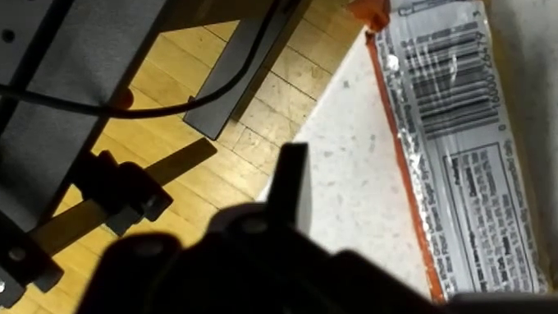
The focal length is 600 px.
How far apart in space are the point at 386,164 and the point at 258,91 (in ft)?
3.236

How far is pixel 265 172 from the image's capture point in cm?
122.3

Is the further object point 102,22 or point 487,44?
point 102,22

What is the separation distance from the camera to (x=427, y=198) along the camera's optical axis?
0.191 meters

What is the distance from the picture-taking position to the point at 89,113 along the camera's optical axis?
329 millimetres

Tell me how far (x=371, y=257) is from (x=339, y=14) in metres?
0.940

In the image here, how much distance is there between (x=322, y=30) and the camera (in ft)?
3.697

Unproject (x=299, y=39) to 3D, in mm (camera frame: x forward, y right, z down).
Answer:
(1143, 41, -224)

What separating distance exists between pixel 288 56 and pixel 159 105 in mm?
275

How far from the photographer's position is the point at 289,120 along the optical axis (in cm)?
118.4

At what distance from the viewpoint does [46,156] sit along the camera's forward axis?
34.7 centimetres

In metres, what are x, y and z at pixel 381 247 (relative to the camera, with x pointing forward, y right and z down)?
(0.223, 0.038, 0.033)

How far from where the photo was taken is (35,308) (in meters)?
1.404

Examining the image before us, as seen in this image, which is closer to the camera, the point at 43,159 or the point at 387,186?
the point at 387,186

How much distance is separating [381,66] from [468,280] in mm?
75

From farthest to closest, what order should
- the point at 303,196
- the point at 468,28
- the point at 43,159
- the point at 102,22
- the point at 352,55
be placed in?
the point at 43,159, the point at 102,22, the point at 352,55, the point at 468,28, the point at 303,196

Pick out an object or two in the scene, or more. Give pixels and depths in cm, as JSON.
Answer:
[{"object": "snack bar", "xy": [456, 135], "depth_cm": 18.6}, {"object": "wooden floor", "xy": [173, 69], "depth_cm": 120.0}]

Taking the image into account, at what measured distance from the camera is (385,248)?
0.223 metres
